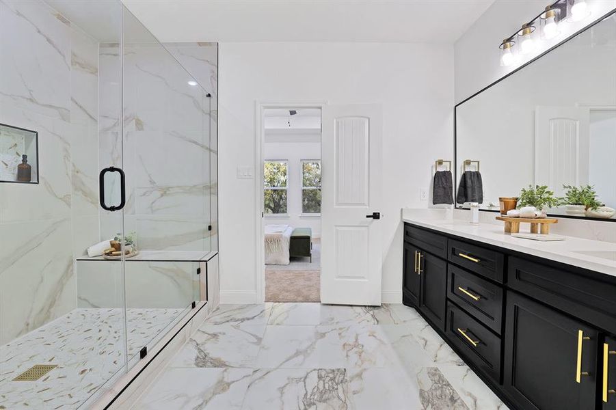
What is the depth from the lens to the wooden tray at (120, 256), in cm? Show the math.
Opposite edges: (103, 257), (138, 254)
Physical size across the line of sight ≈ 23.3 cm
Size in pixels = sqrt((138 - 103)^2 + (257 - 254)^2) = 35 px
Focal length ≈ 280 px
Depth = focal length * physical size / size in pixels = 280 * 23.3 / 35 = 186.4 cm
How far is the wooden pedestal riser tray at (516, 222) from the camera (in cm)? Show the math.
Opposite edges: (495, 218), (557, 220)
Physical size across the line of sight ≈ 39.3 cm
Size in pixels = sqrt((557 - 495)^2 + (220 - 218)^2) = 62 px
Depth = focal length * physical size / size in pixels = 280 * 39.3 / 62 = 177.5 cm
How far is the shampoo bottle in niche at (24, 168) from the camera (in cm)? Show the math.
Opposite edges: (24, 154), (24, 182)
Physical size across the line of sight ≈ 15.4 cm
Size in pixels = 182 - 154 = 28 px
Depth = focal length * physical size / size in pixels = 280 * 15.4 / 28 = 154.0 cm
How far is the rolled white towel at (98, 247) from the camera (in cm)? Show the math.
Opposite edges: (87, 253), (110, 245)
Physical size across the line of sight ≈ 16.0 cm
Size in pixels = sqrt((110 - 87)^2 + (253 - 245)^2) = 24 px
Depth = focal length * physical size / size in pixels = 280 * 16.0 / 24 = 186.7 cm
